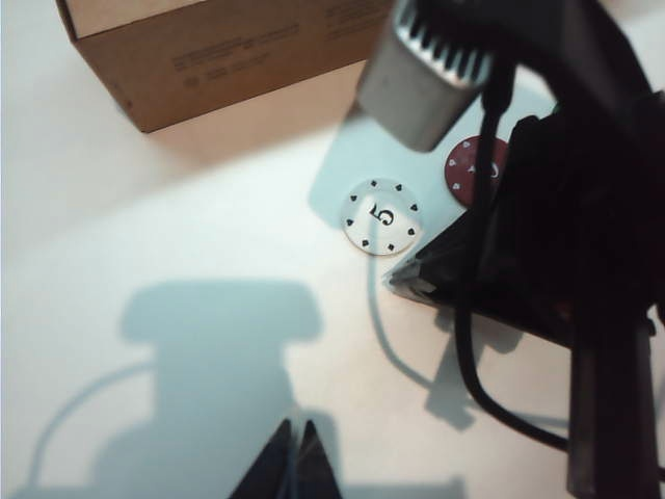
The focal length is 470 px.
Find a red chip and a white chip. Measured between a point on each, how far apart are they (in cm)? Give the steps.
Red chip: at (460, 163), depth ≈ 23.6 cm
White chip: at (381, 210), depth ≈ 23.0 cm
Gap across the image ≈ 4.7 cm
Depth gap = 23.6 - 23.0 = 0.6 cm
Total distance = sqrt(gap across the image^2 + depth gap^2) = sqrt(4.7^2 + 0.6^2) = 4.7 cm
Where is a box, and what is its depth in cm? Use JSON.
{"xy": [174, 59], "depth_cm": 19.9}
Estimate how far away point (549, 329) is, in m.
0.160
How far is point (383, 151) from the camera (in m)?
0.237
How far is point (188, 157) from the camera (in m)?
0.232
